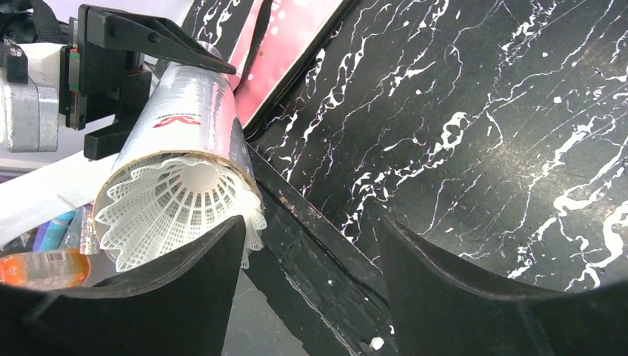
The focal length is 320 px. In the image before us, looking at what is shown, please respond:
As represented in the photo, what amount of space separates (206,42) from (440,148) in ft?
1.479

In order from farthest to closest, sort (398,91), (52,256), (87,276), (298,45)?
(87,276), (52,256), (298,45), (398,91)

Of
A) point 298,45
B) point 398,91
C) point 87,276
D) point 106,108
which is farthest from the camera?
point 87,276

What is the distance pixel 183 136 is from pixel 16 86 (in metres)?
0.124

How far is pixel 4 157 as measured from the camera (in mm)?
591

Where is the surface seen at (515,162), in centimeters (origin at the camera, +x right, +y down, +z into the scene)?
(20.6, -2.0, 32.5)

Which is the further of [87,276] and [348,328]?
[87,276]

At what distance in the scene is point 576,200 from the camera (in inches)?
11.72

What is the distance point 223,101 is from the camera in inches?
8.24

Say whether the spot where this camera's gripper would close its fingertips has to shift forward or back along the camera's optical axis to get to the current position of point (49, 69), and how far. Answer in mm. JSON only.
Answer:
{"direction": "forward", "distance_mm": 64}

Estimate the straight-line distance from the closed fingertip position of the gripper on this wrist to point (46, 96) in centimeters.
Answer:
17.4

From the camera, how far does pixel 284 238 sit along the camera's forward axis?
1.518 feet

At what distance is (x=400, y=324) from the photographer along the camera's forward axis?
11.2 cm

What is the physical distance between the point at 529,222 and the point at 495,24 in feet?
0.703

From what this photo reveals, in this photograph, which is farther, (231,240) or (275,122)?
(275,122)

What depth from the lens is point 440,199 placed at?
0.358 metres

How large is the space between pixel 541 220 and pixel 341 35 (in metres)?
0.329

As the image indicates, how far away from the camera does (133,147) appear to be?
129 mm

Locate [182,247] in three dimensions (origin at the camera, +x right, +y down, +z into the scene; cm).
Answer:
(-4.1, 2.1, 10.0)

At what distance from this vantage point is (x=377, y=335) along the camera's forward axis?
0.384 m

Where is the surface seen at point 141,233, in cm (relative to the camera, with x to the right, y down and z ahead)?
(-7.5, 2.3, 13.8)

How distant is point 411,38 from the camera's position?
38.9cm

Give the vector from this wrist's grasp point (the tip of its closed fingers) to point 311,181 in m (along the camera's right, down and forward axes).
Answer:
(-0.003, -0.020, 0.294)

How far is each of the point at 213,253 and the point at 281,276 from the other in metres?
0.367

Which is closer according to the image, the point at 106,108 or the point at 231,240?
the point at 231,240

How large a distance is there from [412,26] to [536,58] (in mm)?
140

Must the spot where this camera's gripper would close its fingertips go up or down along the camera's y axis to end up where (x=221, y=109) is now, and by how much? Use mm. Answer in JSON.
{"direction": "up", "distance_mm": 62}
